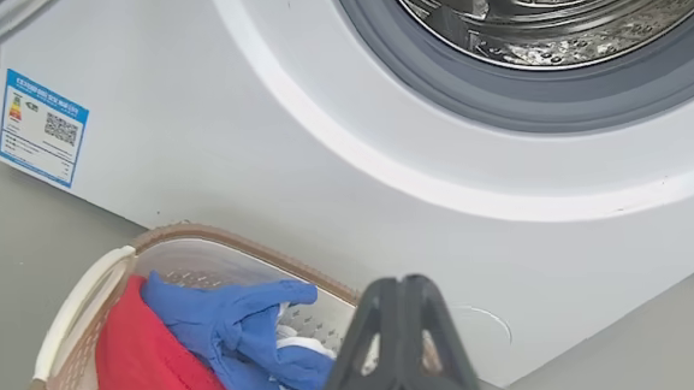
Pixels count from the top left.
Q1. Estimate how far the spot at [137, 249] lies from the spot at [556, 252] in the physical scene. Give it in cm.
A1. About 35.1 cm.

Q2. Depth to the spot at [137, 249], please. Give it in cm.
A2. About 45.6 cm.

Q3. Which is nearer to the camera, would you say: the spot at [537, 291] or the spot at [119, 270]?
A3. The spot at [119, 270].

